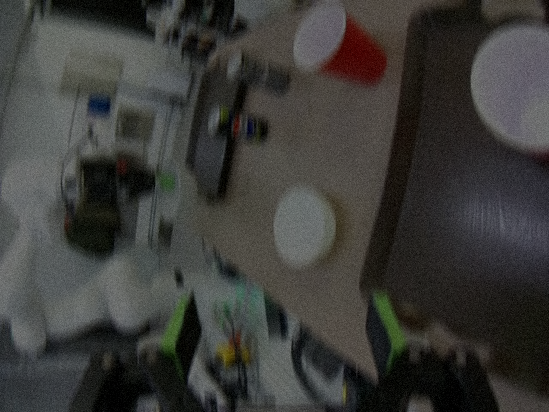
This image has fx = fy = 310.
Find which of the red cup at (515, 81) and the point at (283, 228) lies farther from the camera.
The point at (283, 228).
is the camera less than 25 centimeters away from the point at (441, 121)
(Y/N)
N.
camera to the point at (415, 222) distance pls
About 34.1 centimeters.
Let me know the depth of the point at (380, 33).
About 39.2 centimeters.
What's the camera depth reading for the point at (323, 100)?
About 48.7 centimeters.
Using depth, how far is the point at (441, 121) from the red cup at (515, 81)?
About 11.7 centimeters.
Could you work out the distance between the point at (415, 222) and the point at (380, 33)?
About 28.3 centimeters.
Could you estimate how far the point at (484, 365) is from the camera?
About 23.9 centimeters.
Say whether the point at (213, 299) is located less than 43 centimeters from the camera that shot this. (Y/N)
N.
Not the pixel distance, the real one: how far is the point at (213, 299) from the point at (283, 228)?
About 54.0 centimeters.
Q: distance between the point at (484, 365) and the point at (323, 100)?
About 44.0 centimeters.
